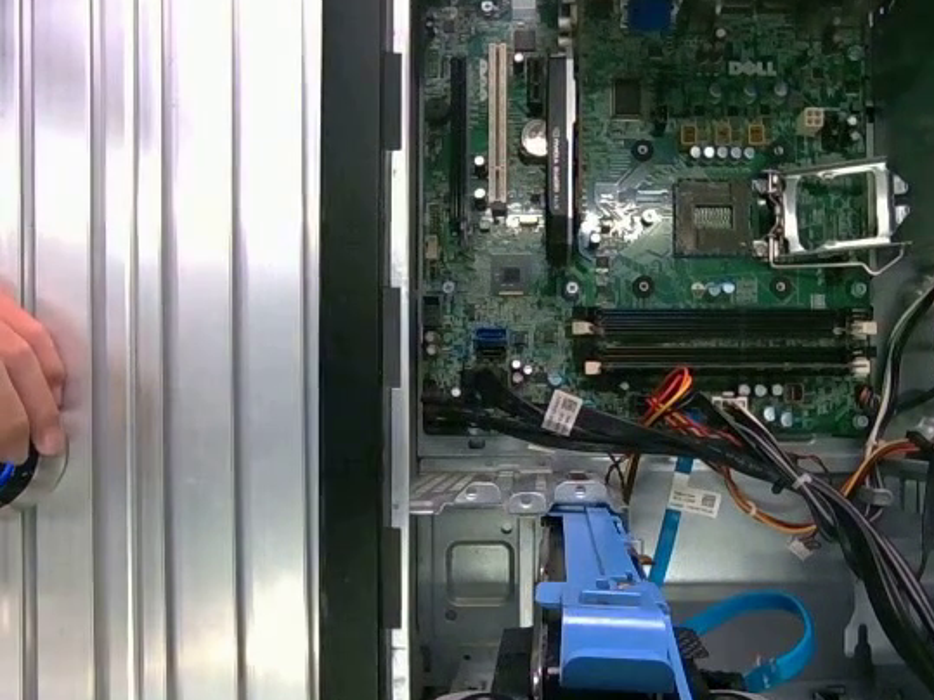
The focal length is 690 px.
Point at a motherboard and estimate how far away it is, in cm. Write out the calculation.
Pixel: (598, 144)
Edge pixels: (643, 402), (648, 30)
Apparent size = sqrt((648 - 643)^2 + (402 - 30)^2) = 372 px
Real size ≈ 20.7 cm
Depth = focal length * real size / apparent size = 690 * 20.7 / 372 = 38.4 cm
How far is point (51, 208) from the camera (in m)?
0.39
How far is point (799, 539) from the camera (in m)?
0.38
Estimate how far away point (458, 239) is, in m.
0.37
